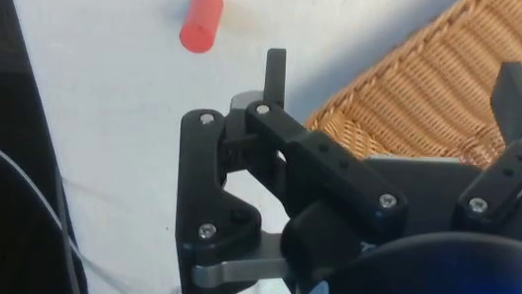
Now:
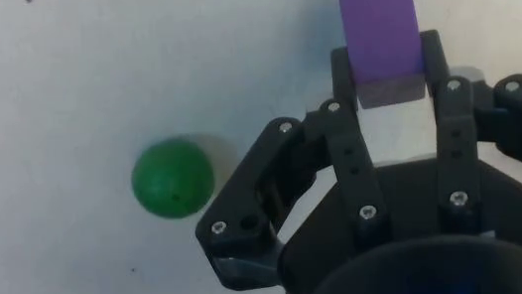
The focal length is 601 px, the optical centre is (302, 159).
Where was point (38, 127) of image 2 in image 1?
out of view
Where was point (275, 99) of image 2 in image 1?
out of view
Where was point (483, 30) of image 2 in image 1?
out of view
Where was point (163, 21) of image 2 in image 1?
out of view
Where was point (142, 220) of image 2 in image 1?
out of view
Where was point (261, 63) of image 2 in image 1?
out of view
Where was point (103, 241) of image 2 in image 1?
out of view
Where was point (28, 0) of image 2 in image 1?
out of view
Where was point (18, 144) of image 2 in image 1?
out of view
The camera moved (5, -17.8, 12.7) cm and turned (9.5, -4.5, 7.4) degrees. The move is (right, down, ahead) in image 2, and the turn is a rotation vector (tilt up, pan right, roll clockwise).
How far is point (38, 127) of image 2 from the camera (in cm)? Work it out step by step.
In image 1: out of view, so can't triangulate
Depth ~ 33.7 cm
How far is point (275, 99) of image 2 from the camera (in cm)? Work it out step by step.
In image 1: out of view, so can't triangulate
Depth ~ 32.4 cm
